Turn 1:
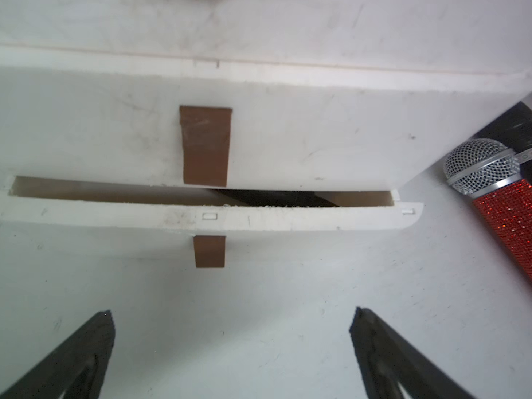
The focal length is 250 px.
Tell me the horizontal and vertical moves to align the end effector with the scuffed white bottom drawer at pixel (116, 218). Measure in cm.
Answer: 6.6 cm to the left, 1.0 cm up
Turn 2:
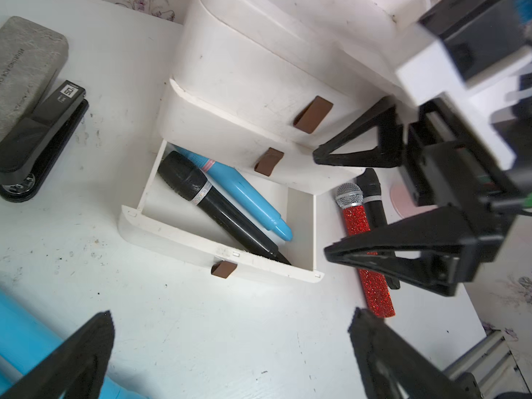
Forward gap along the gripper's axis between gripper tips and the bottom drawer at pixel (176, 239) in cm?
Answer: Around 14.7 cm
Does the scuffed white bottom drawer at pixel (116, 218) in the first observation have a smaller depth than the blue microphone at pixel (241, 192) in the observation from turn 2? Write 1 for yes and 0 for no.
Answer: 1
